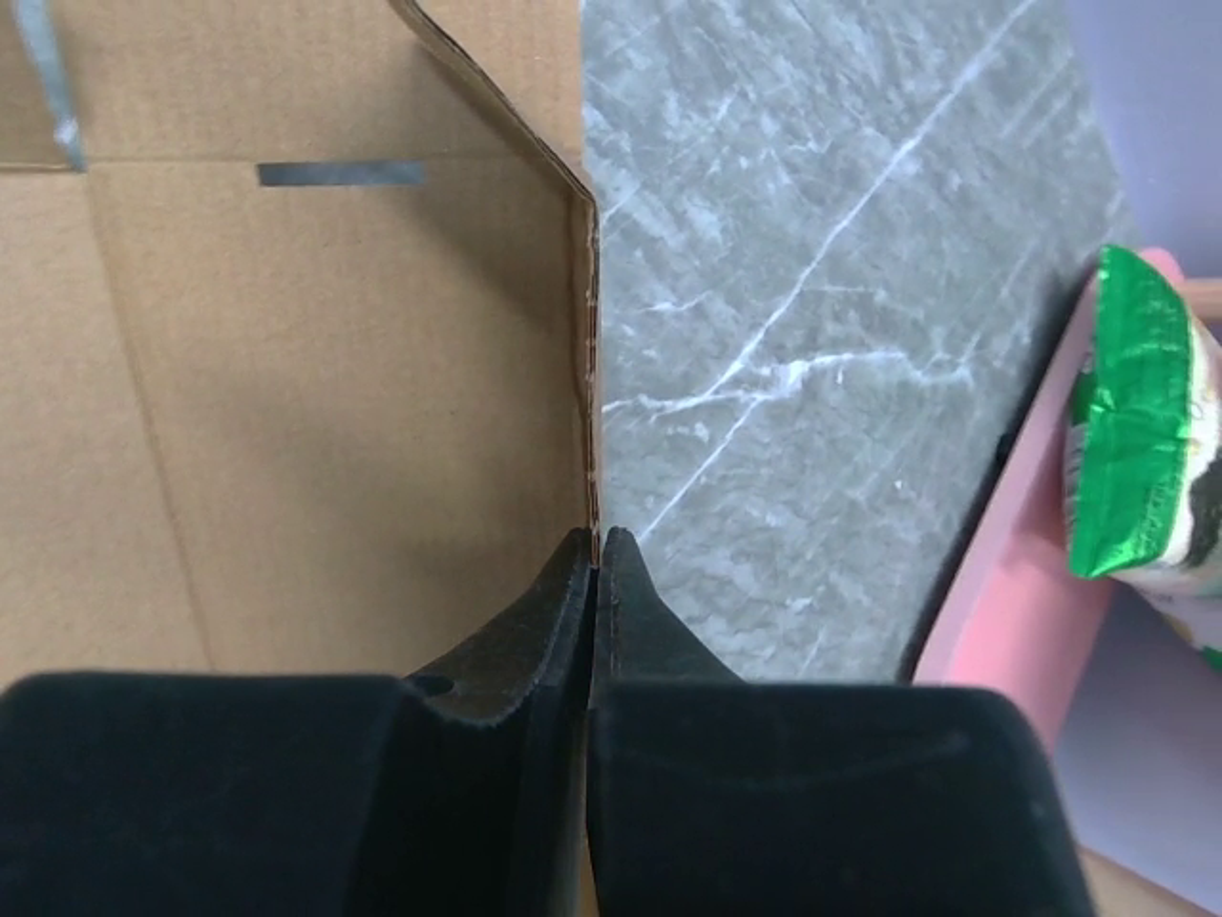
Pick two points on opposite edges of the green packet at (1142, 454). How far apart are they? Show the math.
Real size ~ 17.3 cm
Edges: (1142, 260), (1142, 591)
Size in the image = 591 - 260 = 331 px
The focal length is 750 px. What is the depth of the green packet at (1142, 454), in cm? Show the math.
Depth = focal length * real size / size in the image = 750 * 17.3 / 331 = 39.2 cm
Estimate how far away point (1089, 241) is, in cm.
46.4
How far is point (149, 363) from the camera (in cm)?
15.1
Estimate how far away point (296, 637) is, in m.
0.175
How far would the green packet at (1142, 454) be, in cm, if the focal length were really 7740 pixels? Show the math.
Depth = focal length * real size / size in the image = 7740 * 17.3 / 331 = 404.5 cm
